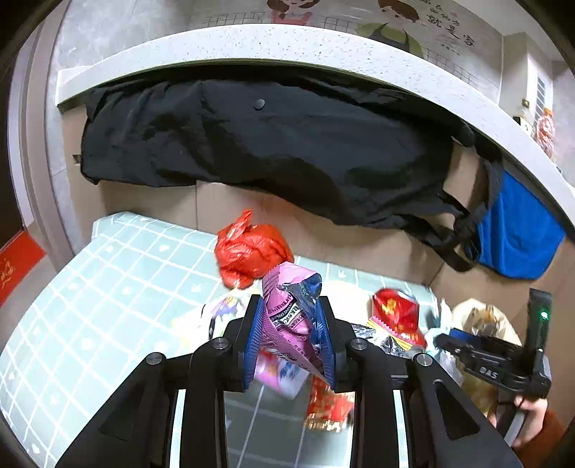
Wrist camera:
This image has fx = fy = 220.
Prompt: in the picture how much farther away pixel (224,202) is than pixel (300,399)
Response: 6.2 inches

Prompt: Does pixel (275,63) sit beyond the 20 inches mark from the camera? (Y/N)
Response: N

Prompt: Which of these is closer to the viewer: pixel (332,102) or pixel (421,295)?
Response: Pixel (332,102)

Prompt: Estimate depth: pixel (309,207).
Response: 11.5 inches

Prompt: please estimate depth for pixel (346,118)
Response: 8.6 inches

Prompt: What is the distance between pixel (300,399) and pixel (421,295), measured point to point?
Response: 10.4 inches

